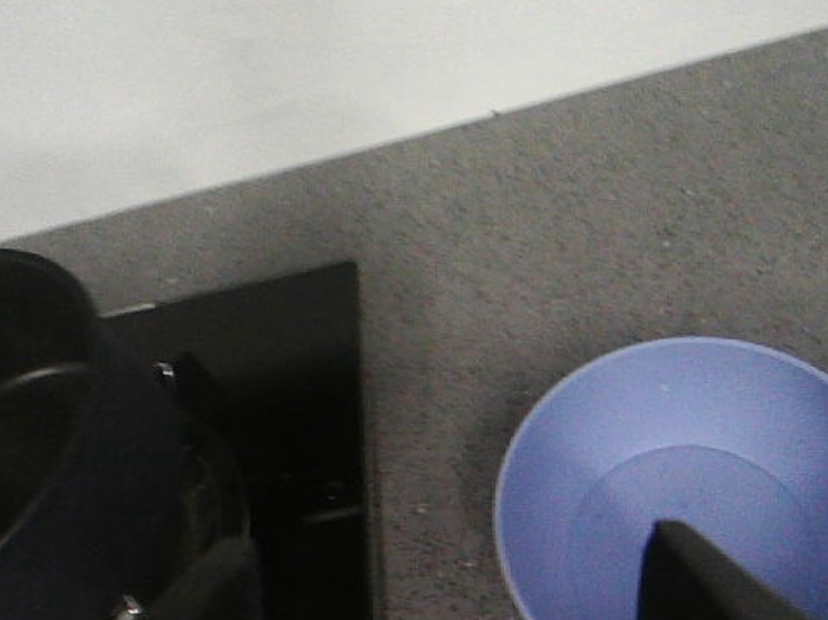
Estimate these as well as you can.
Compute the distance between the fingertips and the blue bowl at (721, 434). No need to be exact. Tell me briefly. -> Looks like 11 inches.
